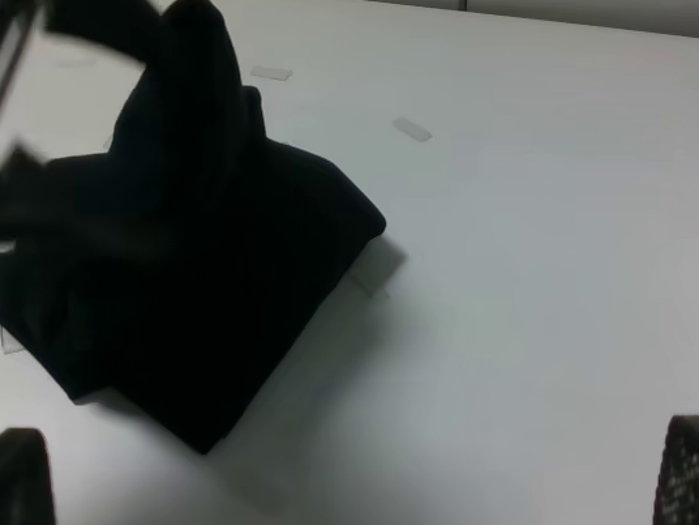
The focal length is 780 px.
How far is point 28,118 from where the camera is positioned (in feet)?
2.021

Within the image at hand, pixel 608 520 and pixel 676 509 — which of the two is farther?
pixel 608 520

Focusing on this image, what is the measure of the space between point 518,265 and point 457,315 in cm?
5.6

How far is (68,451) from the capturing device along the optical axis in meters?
0.419

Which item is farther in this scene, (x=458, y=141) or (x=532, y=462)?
(x=458, y=141)

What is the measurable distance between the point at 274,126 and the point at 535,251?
22.1 centimetres

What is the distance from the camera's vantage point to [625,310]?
0.471 m

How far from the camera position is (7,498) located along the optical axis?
10.2 cm

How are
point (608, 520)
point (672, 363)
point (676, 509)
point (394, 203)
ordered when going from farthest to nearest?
point (394, 203) > point (672, 363) > point (608, 520) > point (676, 509)

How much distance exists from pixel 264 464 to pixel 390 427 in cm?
7.0

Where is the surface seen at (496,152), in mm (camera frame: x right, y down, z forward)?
(105, -79, 570)

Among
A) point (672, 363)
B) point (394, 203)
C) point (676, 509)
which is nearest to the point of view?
point (676, 509)

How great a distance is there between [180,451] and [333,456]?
0.270 ft

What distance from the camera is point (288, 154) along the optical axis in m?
0.504

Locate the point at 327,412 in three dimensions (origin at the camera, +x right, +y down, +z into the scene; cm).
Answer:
(-1.2, 8.2, 43.1)

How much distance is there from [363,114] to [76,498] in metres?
0.346

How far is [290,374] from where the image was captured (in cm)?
44.8

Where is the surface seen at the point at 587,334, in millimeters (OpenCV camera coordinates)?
(137, 42, 460)

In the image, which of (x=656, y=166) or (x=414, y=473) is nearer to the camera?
(x=414, y=473)

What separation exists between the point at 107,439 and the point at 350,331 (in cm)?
15.0

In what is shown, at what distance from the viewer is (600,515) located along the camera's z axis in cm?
38.8

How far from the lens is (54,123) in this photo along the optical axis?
610mm

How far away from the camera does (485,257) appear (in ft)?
1.649
